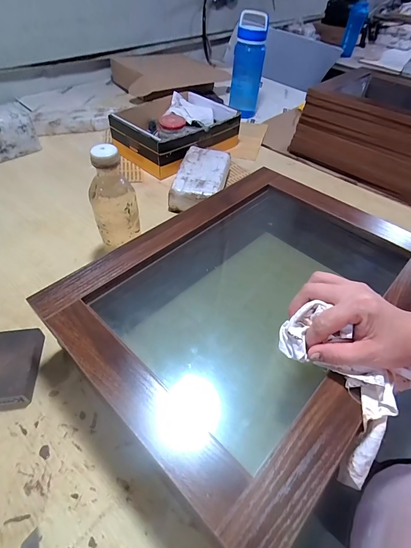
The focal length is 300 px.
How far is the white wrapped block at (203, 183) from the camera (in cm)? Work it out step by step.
Edge pixels: (192, 146), (191, 207)
True size ≈ 14.4 cm
Size in the image = √((192 - 191)² + (207 - 146)²) = 61 px
Depth = focal length × true size / size in the image = 300 × 14.4 / 61 = 70.8 cm
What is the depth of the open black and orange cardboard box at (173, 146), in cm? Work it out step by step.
Edge pixels: (119, 152), (239, 114)
True size ≈ 35.3 cm
Size in the image = √((239 - 119)² + (152 - 114)²) = 126 px
Depth = focal length × true size / size in the image = 300 × 35.3 / 126 = 84.0 cm
